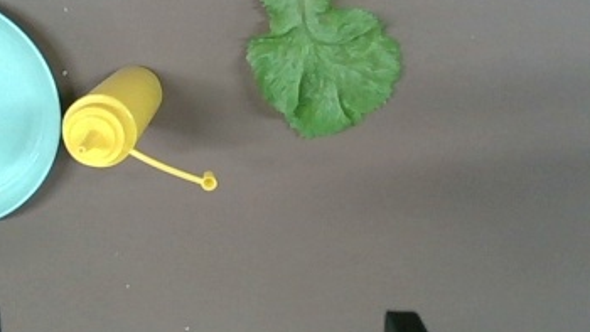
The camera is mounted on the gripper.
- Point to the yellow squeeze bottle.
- (x=112, y=117)
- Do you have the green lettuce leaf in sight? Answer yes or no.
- yes
